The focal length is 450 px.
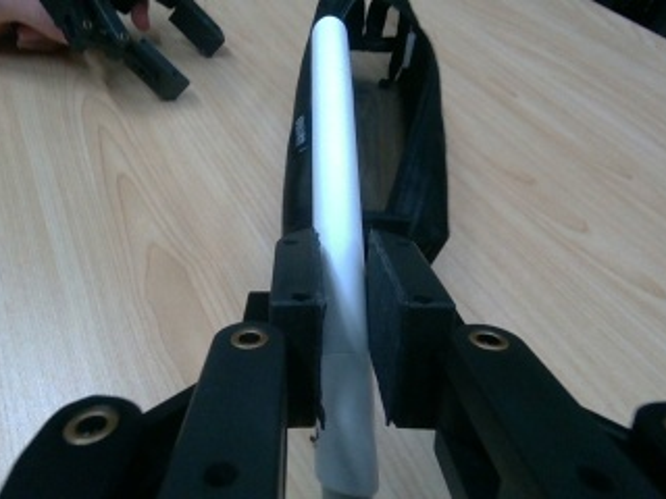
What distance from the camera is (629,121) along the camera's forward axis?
1.120ft

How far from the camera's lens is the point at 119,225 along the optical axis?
0.774 feet

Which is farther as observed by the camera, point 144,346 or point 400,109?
point 400,109

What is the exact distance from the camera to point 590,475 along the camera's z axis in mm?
51

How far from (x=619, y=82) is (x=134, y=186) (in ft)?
1.224

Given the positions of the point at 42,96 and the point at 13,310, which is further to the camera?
the point at 42,96

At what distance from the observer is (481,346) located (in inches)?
2.85

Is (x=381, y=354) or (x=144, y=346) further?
(x=144, y=346)

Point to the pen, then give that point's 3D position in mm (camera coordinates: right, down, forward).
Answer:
(336, 146), at (1, -29, 128)

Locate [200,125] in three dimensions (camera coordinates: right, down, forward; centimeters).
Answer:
(-8.8, -8.2, 29.2)

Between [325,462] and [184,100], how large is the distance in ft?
0.920

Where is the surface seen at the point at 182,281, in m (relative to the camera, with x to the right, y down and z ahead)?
(-0.075, 0.016, 0.219)

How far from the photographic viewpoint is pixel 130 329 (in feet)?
0.659

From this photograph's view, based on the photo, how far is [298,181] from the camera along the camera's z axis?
182 millimetres

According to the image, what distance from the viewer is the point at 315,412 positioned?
8.1 cm

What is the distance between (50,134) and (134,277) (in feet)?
0.435

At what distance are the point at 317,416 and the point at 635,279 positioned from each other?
235 millimetres

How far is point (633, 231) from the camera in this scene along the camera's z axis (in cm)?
27.3
